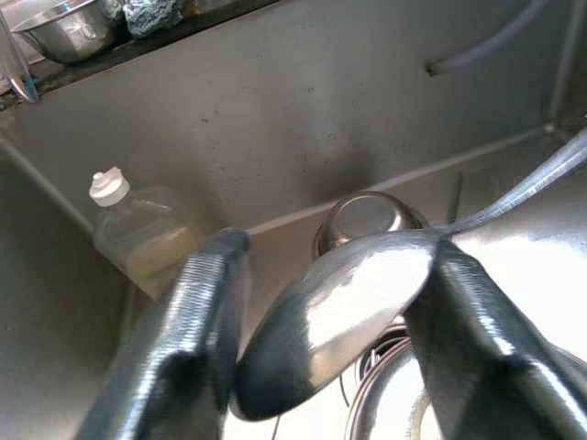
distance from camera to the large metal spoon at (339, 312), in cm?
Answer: Close to 7.2 cm.
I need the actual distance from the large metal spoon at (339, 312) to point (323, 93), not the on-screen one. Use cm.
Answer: About 29.5 cm apart.
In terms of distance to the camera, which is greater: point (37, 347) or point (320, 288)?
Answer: Point (37, 347), by depth.
